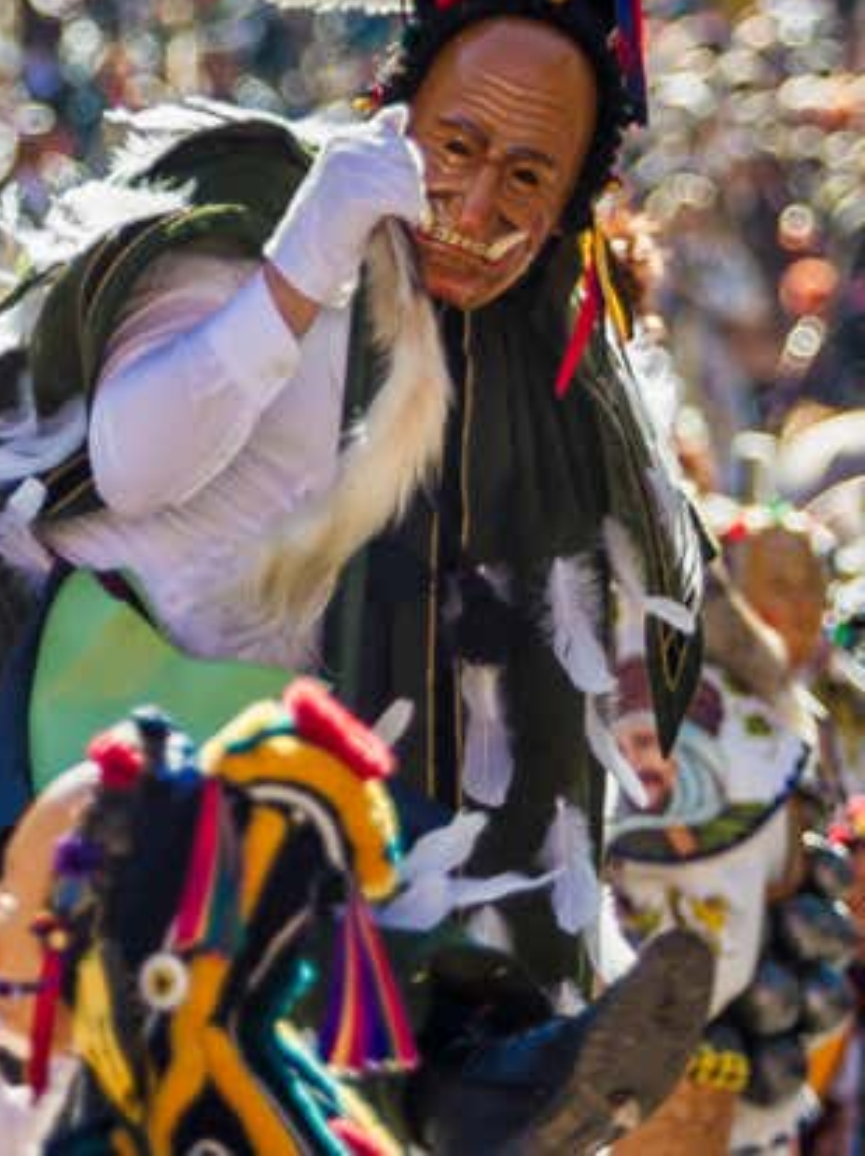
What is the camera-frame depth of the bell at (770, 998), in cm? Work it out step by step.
Edges: (794, 976), (751, 1030)
Physical size parallel to the image plane ≈ 13.2 cm
Apparent size = √((794 - 751)² + (1030 - 976)²) = 69 px
Focal length ≈ 10940 px
Distance from the camera = focal length × physical size / apparent size = 10940 × 13.2 / 69 = 2092.9 cm
